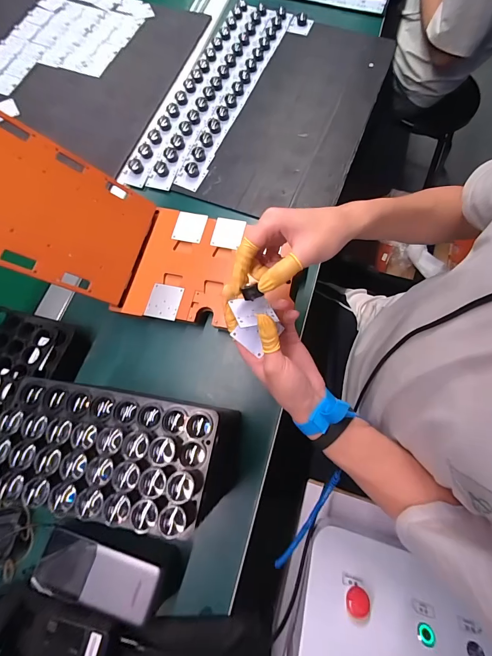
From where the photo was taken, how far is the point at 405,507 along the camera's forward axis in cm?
36.0

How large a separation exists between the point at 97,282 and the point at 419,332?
40.4cm

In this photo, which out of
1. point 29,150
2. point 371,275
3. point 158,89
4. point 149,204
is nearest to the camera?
point 29,150

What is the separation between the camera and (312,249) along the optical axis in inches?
11.84

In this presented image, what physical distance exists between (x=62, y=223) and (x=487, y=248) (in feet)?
1.554

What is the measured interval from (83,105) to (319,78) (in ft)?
1.488

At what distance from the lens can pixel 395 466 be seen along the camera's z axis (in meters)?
0.368

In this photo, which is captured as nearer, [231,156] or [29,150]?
[29,150]

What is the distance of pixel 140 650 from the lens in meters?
0.394

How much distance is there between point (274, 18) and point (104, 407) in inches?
30.20

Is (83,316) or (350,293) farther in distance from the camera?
(350,293)

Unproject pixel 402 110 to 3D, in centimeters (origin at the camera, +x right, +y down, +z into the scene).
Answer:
(44.3, -61.6, 78.2)

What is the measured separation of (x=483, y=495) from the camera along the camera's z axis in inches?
9.16

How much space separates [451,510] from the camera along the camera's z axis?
0.345 meters

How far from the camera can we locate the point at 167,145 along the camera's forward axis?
1.832 ft

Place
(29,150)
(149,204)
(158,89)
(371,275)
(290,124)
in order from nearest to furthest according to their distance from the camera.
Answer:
(29,150) < (149,204) < (290,124) < (158,89) < (371,275)

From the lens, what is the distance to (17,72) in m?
0.622

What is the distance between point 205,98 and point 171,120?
7.5cm

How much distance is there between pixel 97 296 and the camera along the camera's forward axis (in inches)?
17.52

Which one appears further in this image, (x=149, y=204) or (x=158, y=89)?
(x=158, y=89)

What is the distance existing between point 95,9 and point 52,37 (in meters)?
0.114

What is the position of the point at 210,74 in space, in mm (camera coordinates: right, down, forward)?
(-66, -504, 589)

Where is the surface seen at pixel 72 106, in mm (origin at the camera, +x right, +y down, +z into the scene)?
(-319, -425, 606)
